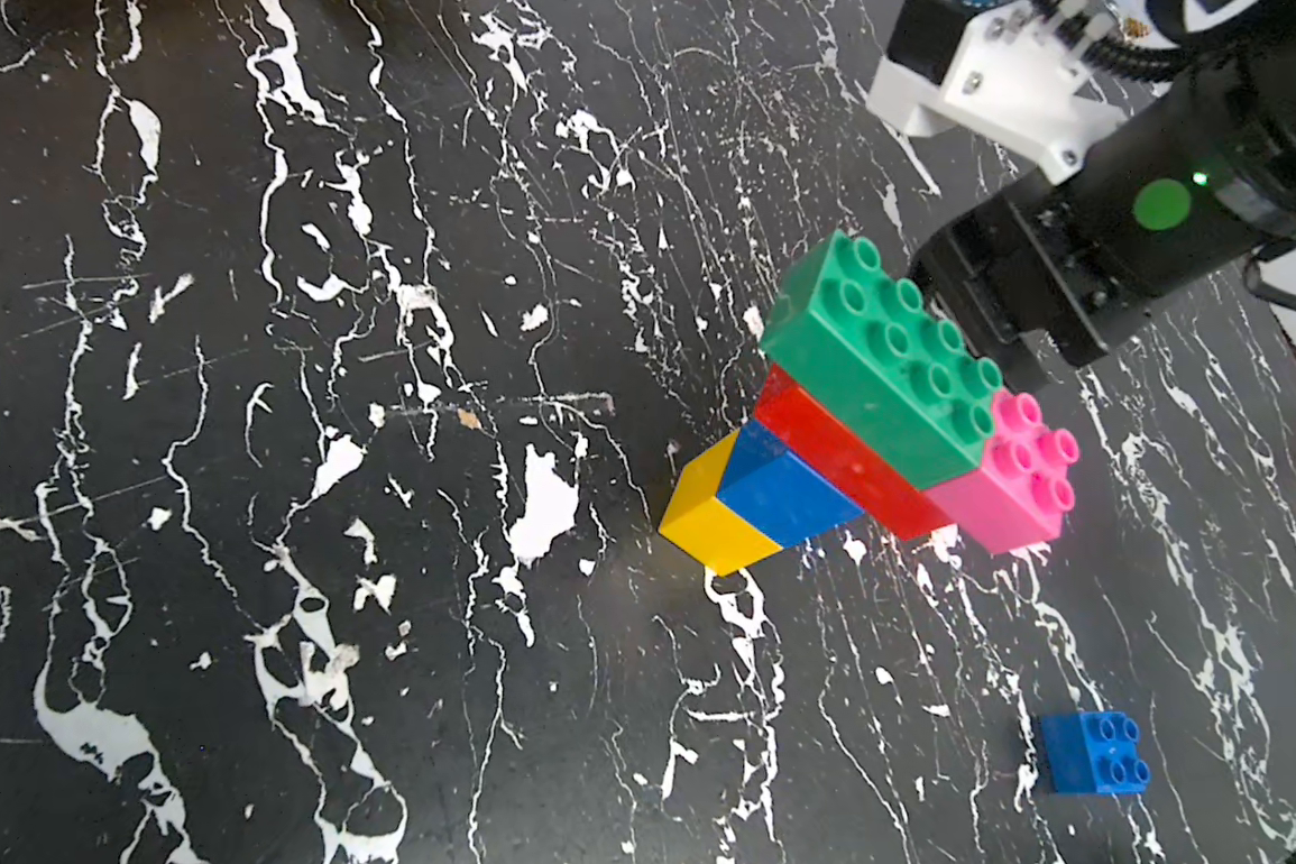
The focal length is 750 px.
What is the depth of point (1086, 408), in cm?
43.5
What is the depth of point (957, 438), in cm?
19.5
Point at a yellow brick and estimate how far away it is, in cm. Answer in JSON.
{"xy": [701, 525], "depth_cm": 27.5}
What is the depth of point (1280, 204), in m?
0.222
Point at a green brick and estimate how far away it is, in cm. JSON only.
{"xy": [858, 342], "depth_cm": 18.8}
